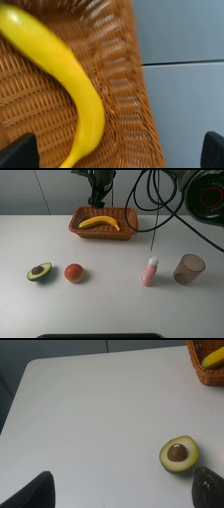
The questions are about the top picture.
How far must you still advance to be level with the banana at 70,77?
5.1 inches along the approach axis.
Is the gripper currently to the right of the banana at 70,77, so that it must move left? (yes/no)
Yes
